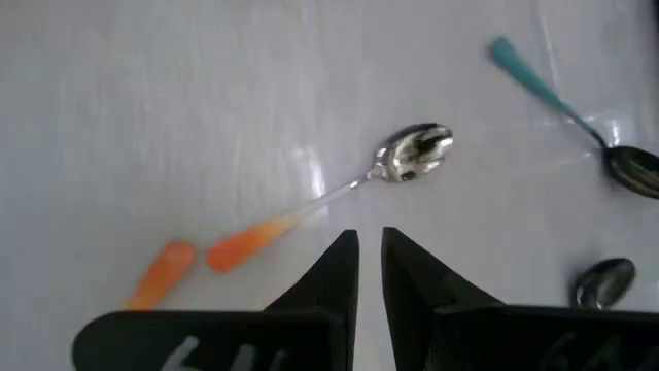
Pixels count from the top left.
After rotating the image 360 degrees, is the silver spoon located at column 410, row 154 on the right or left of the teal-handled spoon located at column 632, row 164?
Left
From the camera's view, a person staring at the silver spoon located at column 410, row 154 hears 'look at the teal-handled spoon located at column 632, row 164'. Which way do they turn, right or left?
Right
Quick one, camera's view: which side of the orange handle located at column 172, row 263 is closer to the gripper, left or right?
Right
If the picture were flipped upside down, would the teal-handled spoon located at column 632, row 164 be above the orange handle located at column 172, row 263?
No
